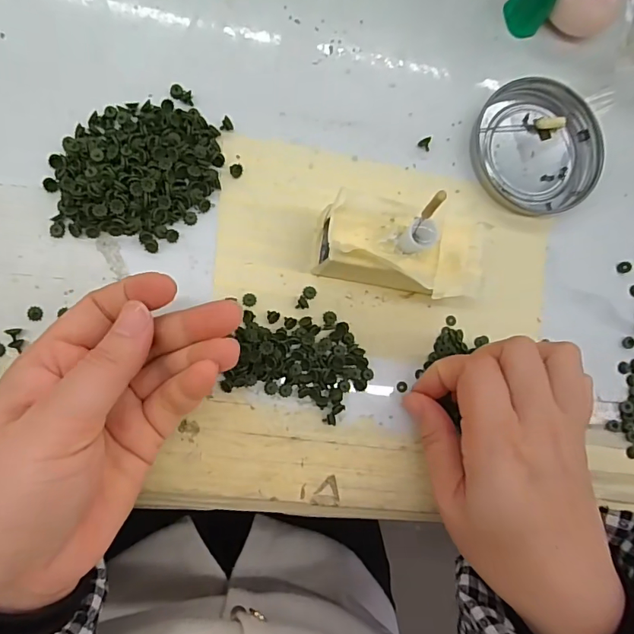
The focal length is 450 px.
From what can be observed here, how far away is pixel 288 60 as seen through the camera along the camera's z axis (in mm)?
269

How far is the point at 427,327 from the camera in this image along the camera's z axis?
0.269 metres

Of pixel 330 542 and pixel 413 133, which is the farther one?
pixel 330 542

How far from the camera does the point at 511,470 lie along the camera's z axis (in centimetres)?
20.4

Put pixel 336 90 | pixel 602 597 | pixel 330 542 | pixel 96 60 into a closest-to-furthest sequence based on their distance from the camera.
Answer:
pixel 602 597 < pixel 96 60 < pixel 336 90 < pixel 330 542

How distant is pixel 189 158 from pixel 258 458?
161 mm

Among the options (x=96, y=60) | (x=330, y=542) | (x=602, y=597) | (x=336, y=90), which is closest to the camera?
(x=602, y=597)

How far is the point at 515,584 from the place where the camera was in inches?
8.15

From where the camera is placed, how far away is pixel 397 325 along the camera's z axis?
0.264 metres

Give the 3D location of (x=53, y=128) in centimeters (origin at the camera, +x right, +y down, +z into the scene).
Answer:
(-13.6, -9.6, 22.7)

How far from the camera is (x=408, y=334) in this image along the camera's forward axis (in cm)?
26.6

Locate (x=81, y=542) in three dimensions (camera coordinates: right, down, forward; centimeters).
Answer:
(-9.0, 8.6, 15.8)

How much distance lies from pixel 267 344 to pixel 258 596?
178 mm

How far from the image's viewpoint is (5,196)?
218 mm

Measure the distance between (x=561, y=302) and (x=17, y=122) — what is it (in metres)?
0.318

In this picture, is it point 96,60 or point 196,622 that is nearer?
point 196,622

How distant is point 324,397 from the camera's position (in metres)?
0.244

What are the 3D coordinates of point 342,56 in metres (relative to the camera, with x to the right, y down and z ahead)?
(0.012, -0.148, 0.278)

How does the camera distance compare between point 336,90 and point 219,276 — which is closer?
point 219,276

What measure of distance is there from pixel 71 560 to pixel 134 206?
6.43 inches

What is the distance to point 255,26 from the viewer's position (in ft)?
0.877

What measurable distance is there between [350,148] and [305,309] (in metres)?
0.097

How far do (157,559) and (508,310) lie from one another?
0.288m
